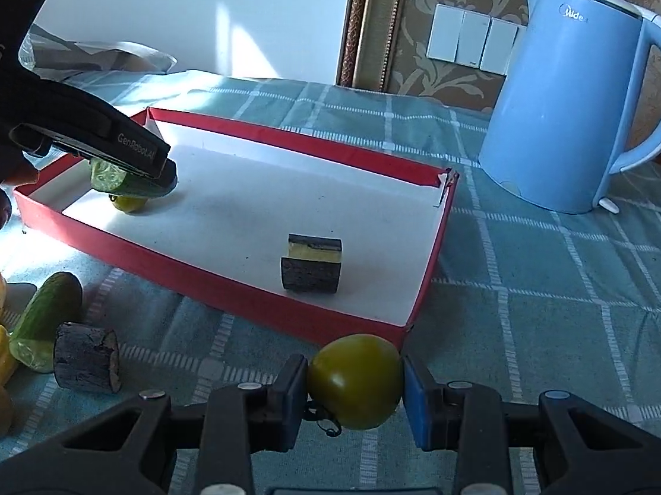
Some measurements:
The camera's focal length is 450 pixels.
**Verify: width of the green tomato at pixel (356,376) > 0.016 m? Return a boolean.**
true

**Which of the red box at pixel (254,186) or the green tomato at pixel (356,376) is the shorter distance from the camera?**
the green tomato

**Find the real distance, not the image one, between the red box at pixel (254,186) and the blue kettle at pixel (560,121). I need it in metres.**
0.299 m

**What's nearer the camera in this picture, the blue kettle or the cut cucumber at pixel (56,304)?**
the cut cucumber

